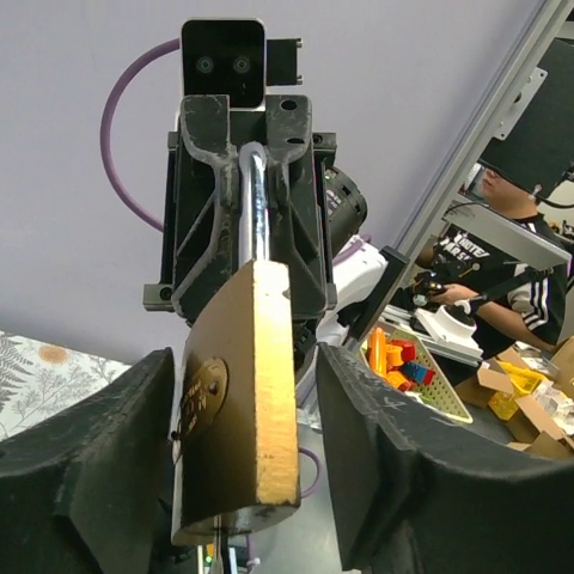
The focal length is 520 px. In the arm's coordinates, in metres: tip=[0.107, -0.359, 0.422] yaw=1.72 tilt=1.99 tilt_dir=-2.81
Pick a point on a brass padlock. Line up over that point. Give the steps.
Brass padlock: pixel (236, 465)
Spot straight below the gripper: below the image
Error right in the image ≈ -0.007 m
Error up in the image ≈ -0.058 m (measured in the arm's xy plane; from this camera angle, the point appears above the landing spot)
Image right, in the arm's axes = (cos(yaw), sin(yaw)) = (cos(1.72), sin(1.72)) = (-0.149, 0.989)
Image up, in the arm's axes = (-sin(yaw), cos(yaw)) = (-0.989, -0.149)
Move = error right * image right + error up * image up = -0.007 * (-0.149, 0.989) + (-0.058) * (-0.989, -0.149) = (0.058, 0.002) m
New position = tip + move = (0.107, -0.359) + (0.058, 0.002) = (0.165, -0.357) m
Length of the move = sqrt(0.058^2 + 0.002^2) = 0.058 m
Lined up to begin with (within 0.02 m)? 0.058 >= 0.02, so no
